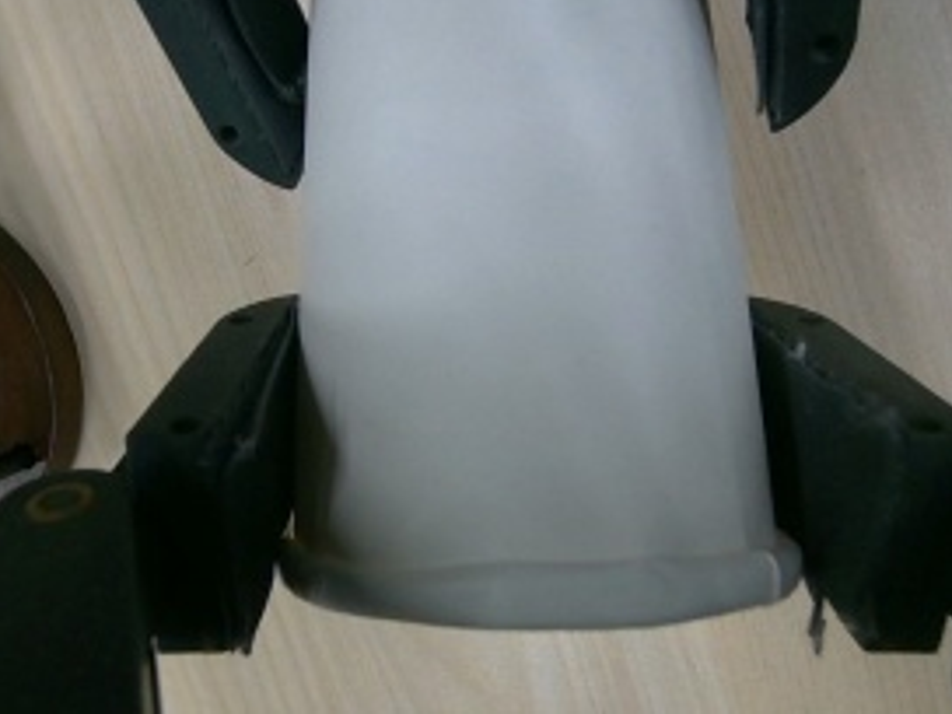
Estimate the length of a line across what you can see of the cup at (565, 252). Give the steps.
Physical size: about 4.3 cm
Edges: (306, 252), (743, 252)
Size in pixels = 743 - 306 = 437 px
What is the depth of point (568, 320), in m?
0.064
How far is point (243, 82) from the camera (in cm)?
10.0
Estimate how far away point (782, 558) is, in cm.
6.4
